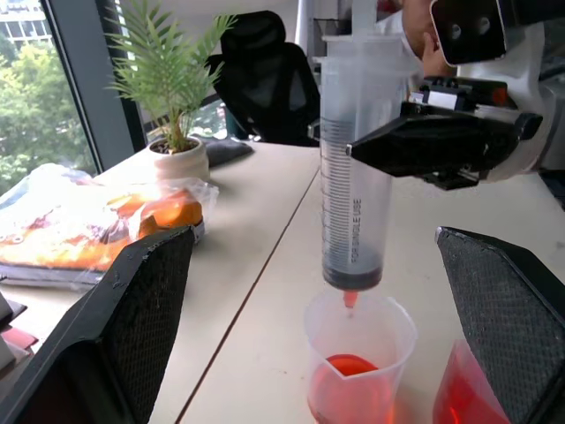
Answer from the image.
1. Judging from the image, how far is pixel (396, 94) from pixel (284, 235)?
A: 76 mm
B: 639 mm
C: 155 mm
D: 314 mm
D
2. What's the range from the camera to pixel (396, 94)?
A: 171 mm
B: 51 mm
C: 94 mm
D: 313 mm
A
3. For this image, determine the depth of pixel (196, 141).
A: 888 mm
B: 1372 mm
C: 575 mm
C
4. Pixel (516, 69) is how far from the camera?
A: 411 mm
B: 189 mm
B
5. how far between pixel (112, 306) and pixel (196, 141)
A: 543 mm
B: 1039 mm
A
